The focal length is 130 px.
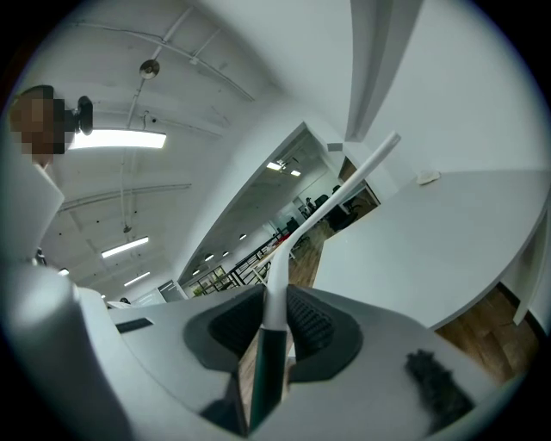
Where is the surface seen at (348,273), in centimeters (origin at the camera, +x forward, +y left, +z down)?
(51.8, -32.3, 23.5)

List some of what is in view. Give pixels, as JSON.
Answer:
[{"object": "squeegee", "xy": [274, 303]}]

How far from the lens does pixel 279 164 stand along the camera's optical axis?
422.4 centimetres

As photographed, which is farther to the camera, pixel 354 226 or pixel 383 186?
pixel 383 186

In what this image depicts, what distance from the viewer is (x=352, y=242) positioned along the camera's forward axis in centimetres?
75.2

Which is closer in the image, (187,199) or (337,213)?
(337,213)

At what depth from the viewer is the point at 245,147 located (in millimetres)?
2160

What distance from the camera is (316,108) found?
1.325 meters

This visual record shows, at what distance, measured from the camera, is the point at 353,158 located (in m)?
1.550

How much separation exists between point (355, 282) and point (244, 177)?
235.3 cm

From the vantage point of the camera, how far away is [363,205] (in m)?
3.888

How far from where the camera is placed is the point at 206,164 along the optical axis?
265.1cm

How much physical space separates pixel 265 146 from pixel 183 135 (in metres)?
1.499

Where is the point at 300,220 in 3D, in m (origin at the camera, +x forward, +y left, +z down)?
(5.357, -0.988, -0.047)

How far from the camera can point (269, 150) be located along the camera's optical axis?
2001 mm

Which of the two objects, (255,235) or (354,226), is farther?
(255,235)

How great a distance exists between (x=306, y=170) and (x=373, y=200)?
3.108 m

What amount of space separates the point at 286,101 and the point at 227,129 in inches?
49.06
